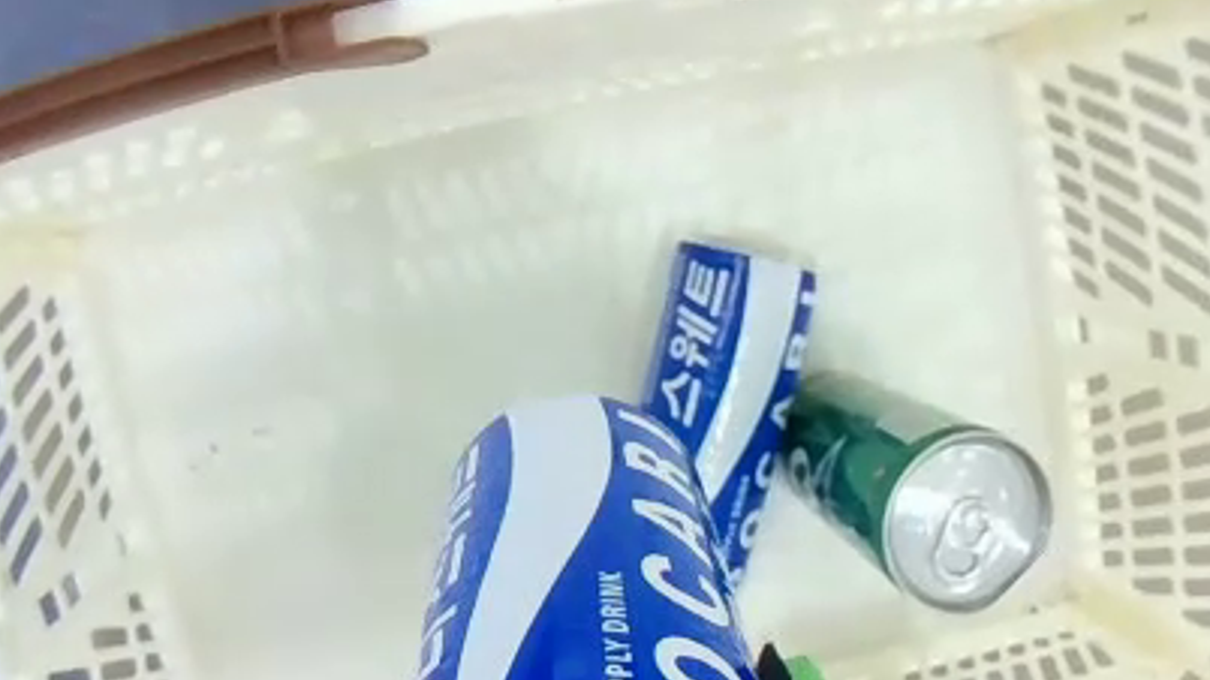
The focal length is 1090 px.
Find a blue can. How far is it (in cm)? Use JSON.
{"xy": [735, 329], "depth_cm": 34.8}
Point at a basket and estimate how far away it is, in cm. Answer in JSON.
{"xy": [127, 359], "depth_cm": 39.4}
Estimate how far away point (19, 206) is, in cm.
28.2
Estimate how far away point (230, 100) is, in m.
0.207
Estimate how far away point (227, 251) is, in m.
0.388
